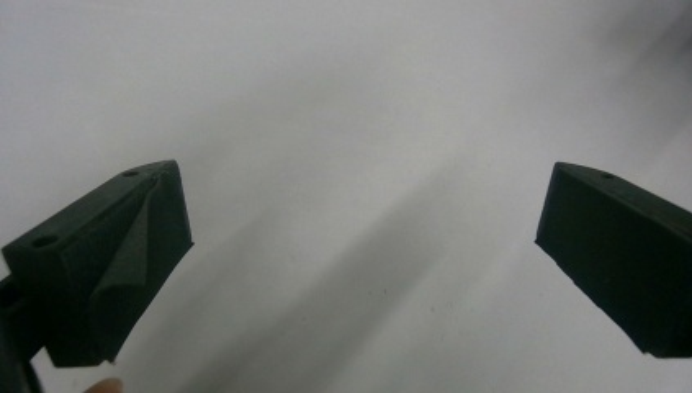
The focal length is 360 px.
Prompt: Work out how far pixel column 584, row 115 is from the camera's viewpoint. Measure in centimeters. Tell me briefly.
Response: Looks like 17.2 cm.

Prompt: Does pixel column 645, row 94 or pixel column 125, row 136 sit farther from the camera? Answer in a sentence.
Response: I think pixel column 645, row 94.

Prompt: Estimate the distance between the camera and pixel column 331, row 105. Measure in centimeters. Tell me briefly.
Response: 13.9 cm, roughly.

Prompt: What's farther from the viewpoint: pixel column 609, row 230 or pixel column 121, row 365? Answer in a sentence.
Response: Pixel column 121, row 365 lies farther out.

